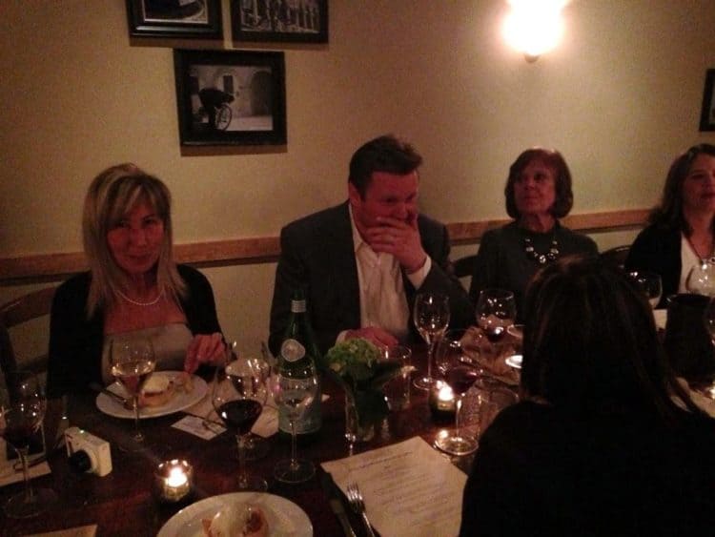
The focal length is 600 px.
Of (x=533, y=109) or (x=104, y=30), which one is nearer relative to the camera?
(x=104, y=30)

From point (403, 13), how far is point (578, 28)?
100cm

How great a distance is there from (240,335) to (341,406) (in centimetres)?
153

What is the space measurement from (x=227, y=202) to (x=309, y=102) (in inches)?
22.6

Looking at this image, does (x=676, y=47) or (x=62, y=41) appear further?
(x=676, y=47)

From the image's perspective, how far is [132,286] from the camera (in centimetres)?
188

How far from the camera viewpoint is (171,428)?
1.31 metres

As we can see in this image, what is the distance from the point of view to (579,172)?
3.34 m

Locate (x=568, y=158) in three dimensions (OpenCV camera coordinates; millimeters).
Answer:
(1156, -600, 3303)

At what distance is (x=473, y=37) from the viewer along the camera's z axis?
290 cm

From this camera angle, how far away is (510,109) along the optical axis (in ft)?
10.1

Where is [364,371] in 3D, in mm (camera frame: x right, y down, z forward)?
(14, 203, 1191)

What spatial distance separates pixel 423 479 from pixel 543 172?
1.80m

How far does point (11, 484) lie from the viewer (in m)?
1.12

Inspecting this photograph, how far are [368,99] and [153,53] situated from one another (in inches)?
37.2

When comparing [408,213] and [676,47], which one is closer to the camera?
[408,213]

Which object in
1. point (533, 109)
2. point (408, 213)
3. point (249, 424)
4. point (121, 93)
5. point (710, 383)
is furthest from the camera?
point (533, 109)

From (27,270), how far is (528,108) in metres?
2.47

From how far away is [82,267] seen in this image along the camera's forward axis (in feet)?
8.14

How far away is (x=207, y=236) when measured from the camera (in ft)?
8.75

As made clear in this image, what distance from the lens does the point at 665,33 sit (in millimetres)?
3307

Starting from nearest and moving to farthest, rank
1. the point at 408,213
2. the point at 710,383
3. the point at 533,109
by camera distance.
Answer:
the point at 710,383
the point at 408,213
the point at 533,109

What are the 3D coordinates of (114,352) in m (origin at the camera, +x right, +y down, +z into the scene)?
(-0.55, 0.19, 1.36)
